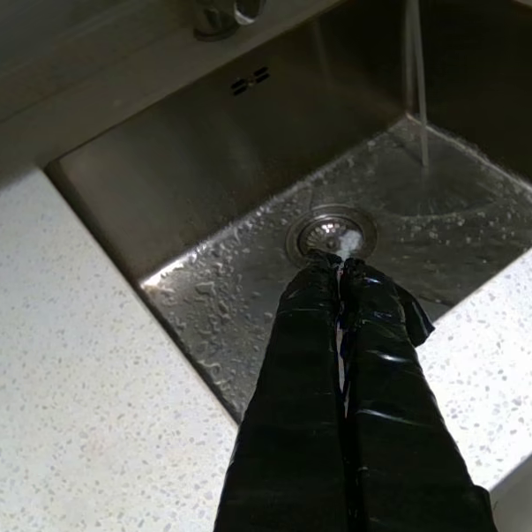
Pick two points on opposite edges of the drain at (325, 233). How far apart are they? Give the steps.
Physical size ≈ 11.1 cm
Edge pixels: (286, 239), (374, 227)
Size in pixels = √((374 − 286)² + (239 − 227)²) = 89 px
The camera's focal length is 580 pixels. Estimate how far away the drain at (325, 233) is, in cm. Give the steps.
Depth = focal length × physical size ÷ size in pixels = 580 × 11.1 ÷ 89 = 72.3 cm
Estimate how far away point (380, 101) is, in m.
0.781
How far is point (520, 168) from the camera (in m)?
0.721
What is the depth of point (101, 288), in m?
0.439
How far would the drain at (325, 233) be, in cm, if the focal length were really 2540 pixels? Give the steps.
Depth = focal length × physical size ÷ size in pixels = 2540 × 11.1 ÷ 89 = 316.8 cm
